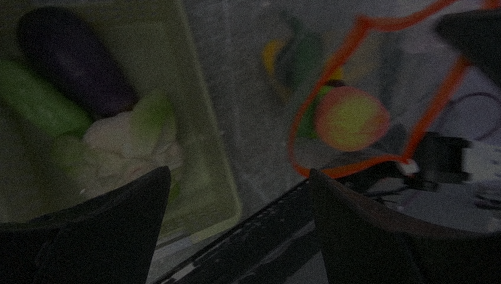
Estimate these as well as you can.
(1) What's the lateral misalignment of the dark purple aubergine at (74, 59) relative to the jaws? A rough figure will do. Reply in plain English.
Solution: The horizontal offset in the image from the tool tip to the dark purple aubergine at (74, 59) is 17 centimeters to the left.
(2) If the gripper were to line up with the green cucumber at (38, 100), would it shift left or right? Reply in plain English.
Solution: The green cucumber at (38, 100) lies to the gripper's left.
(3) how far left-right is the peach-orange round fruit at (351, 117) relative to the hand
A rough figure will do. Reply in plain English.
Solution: Taken left-right from the claw, the peach-orange round fruit at (351, 117) is located 10 centimeters to the right.
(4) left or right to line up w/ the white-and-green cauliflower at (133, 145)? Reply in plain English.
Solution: To line up with the white-and-green cauliflower at (133, 145), the gripper must shift left.
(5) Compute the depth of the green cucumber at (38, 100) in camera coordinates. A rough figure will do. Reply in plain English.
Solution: The distance from the camera to the green cucumber at (38, 100) is 26 centimeters.
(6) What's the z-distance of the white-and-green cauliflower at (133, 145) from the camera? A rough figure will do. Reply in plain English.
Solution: The picture puts the white-and-green cauliflower at (133, 145) at a depth of 26 centimeters.
